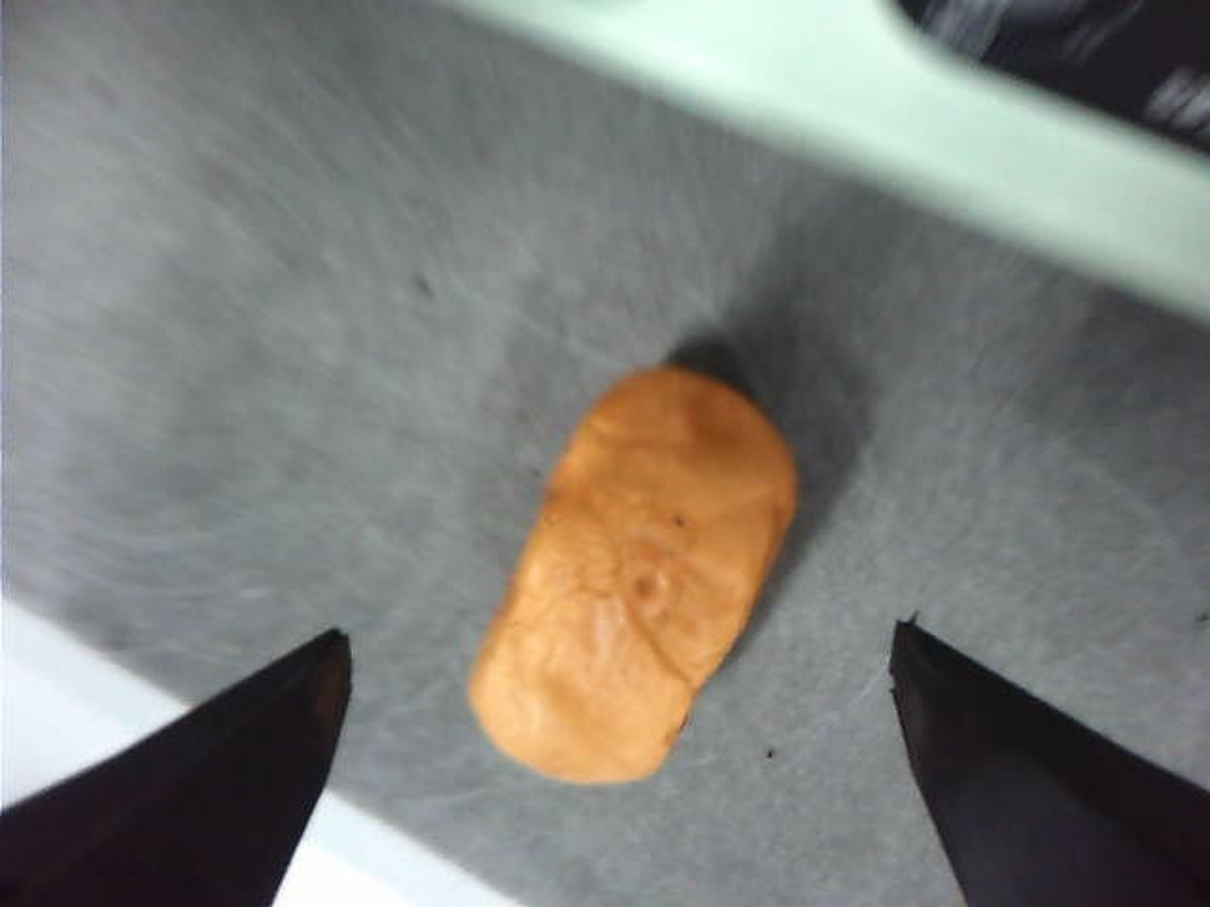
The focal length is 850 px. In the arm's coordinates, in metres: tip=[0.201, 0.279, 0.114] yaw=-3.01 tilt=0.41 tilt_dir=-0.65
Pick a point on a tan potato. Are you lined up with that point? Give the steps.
Tan potato: pixel (666, 514)
Going straight down, the gripper lands at: (690, 586)
Offset right in the image ≈ -0.004 m
Offset up in the image ≈ 0.014 m
Image right, in the arm's axes = (cos(yaw), sin(yaw)) = (cos(-3.01), sin(-3.01)) = (-0.991, -0.131)
Image up, in the arm's axes = (-sin(yaw), cos(yaw)) = (0.131, -0.991)
Move = offset right * image right + offset up * image up = -0.004 * (-0.991, -0.131) + 0.014 * (0.131, -0.991) = (0.006, -0.013) m
New position = tip + move = (0.201, 0.279) + (0.006, -0.013) = (0.207, 0.266) m
Length of the move = sqrt(0.006^2 + (-0.013)^2) = 0.014 m
Lined up (within 0.02 m)? 0.014 < 0.02, so yes
